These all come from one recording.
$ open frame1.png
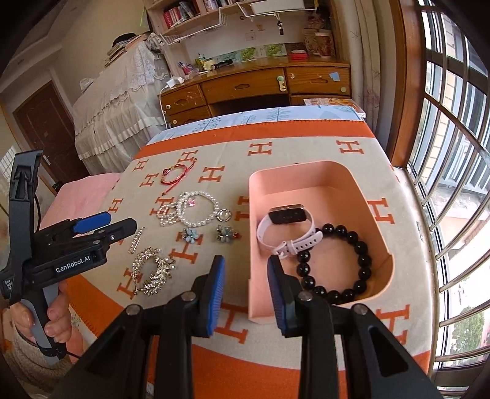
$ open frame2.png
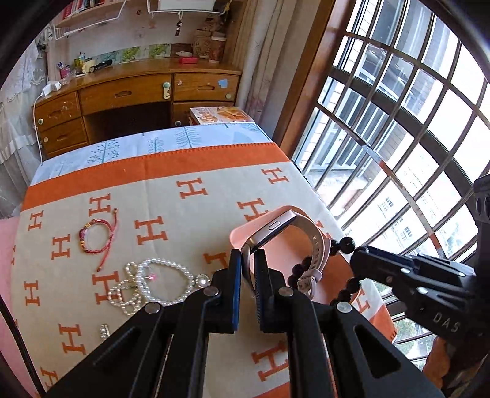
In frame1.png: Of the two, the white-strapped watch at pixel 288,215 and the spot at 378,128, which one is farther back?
the spot at 378,128
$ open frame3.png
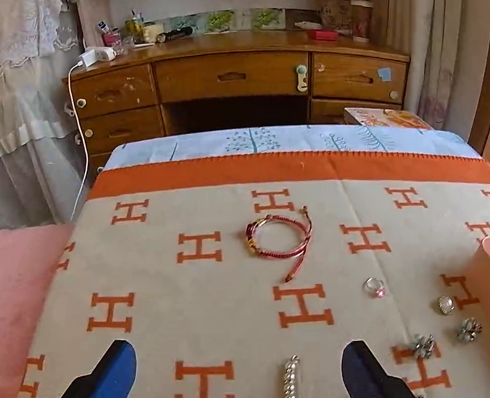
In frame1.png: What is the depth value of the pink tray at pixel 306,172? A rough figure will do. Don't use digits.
twenty-four centimetres
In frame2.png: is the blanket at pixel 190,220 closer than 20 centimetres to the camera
no
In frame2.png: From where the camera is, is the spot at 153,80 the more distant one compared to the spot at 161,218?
yes
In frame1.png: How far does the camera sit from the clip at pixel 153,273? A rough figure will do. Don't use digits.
twenty-three centimetres
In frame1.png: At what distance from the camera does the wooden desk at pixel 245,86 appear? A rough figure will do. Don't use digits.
eighty-six centimetres
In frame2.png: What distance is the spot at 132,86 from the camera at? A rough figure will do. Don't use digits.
sixty-three centimetres
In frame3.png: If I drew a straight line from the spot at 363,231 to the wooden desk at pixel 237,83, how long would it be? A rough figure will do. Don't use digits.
eighty centimetres
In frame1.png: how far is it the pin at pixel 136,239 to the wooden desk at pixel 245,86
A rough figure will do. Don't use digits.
ninety-five centimetres
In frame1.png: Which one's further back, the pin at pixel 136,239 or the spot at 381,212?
the pin at pixel 136,239
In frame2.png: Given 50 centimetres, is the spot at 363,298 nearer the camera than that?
yes
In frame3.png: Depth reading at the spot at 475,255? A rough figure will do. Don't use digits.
twenty-five centimetres
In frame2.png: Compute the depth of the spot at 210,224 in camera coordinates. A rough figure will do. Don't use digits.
twenty-nine centimetres
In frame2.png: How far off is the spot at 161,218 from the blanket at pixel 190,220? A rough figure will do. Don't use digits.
five centimetres
